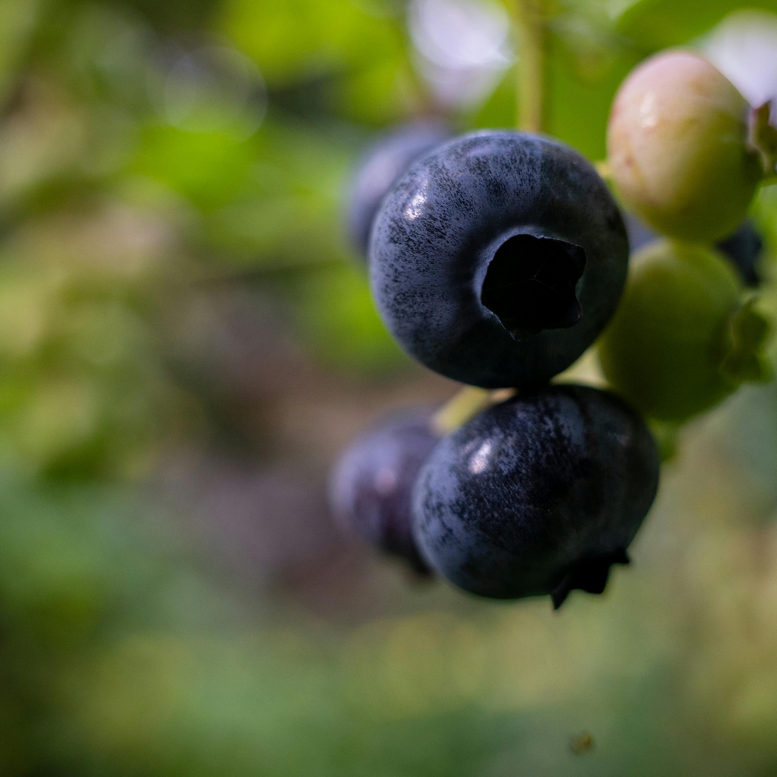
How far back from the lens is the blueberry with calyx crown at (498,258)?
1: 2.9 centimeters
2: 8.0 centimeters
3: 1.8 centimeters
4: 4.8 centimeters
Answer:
4
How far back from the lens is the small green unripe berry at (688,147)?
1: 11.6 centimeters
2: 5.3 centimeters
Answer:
2
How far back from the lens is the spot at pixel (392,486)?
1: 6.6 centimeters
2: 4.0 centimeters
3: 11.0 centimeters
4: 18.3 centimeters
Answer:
1
